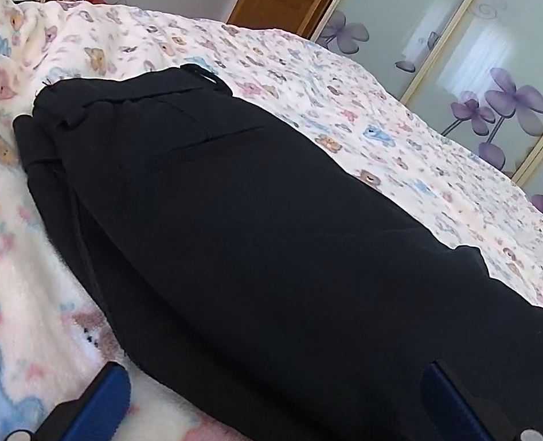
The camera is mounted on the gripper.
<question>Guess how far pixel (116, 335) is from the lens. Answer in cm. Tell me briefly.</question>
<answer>Pixel (116, 335) sits about 10.8 cm away.</answer>
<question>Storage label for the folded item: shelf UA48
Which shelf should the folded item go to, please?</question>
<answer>shelf UA48</answer>
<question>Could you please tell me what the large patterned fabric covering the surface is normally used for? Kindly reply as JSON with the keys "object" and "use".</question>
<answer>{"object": "floral bedding", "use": "covering a bed"}</answer>
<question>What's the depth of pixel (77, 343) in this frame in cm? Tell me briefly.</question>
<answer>Estimated at 10.0 cm.</answer>
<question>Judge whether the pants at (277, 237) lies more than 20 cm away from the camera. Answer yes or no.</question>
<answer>no</answer>
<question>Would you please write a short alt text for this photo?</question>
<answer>A folded black garment lies on floral fabric, with purple flower designs in the background.</answer>
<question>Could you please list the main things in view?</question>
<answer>black garment, floral fabric, purple flower designs, dark gripper tips</answer>
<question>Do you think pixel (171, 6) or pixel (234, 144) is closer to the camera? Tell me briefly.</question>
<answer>Looks like pixel (234, 144).</answer>
